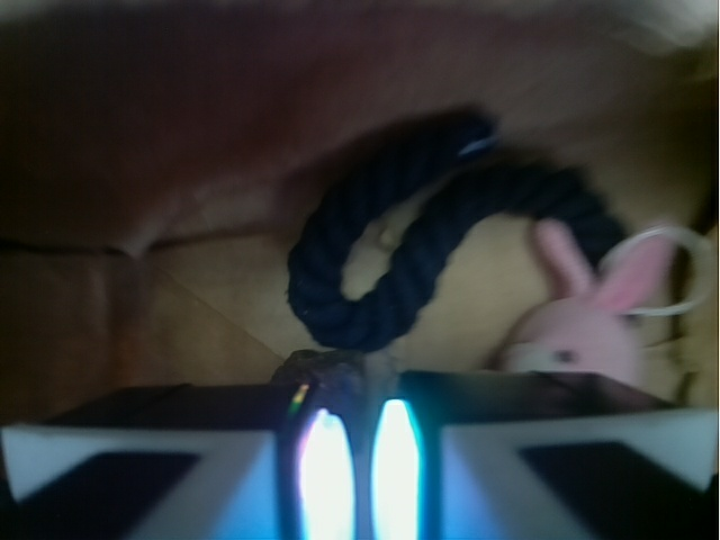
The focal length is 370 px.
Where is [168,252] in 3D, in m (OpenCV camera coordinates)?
(-0.062, -0.008, 0.131)

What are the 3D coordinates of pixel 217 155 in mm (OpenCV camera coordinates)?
(-36, -35, 107)

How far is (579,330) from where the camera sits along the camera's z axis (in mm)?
102

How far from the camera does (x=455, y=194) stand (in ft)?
0.375

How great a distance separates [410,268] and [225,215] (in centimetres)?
6.4

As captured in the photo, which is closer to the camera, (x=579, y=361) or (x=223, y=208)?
(x=579, y=361)

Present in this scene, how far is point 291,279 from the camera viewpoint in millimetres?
119

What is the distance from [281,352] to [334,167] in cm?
6.6

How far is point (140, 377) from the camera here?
13.3cm

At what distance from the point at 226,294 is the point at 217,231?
0.073 feet

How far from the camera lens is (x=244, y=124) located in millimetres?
101

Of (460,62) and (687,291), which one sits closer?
(460,62)

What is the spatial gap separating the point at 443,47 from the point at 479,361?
0.326 ft

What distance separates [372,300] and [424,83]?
0.214ft

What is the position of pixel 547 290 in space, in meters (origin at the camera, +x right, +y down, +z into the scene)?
(0.072, 0.005, 0.128)

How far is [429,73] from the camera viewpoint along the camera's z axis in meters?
0.098

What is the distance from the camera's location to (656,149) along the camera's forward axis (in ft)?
0.391

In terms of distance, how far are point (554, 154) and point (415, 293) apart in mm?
67

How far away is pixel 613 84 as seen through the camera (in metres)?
0.105

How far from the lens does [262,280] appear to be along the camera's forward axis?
13.0 cm
